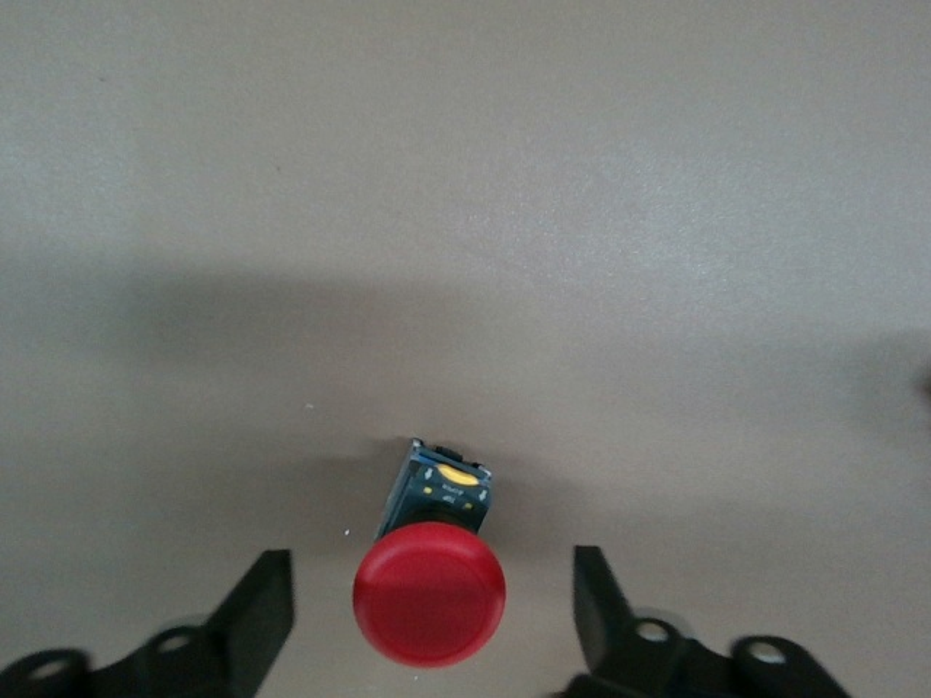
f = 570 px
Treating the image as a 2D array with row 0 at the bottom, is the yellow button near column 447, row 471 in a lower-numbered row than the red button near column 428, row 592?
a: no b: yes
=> a
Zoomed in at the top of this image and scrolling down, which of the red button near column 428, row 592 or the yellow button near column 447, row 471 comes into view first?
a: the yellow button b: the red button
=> a
